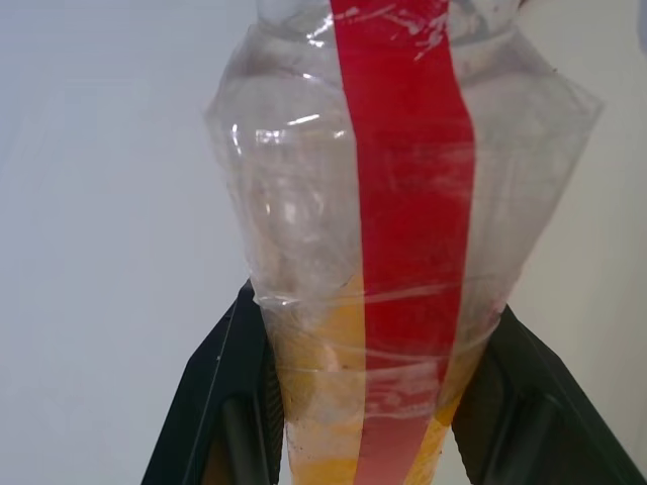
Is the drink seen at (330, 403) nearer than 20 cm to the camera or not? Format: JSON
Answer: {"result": true}
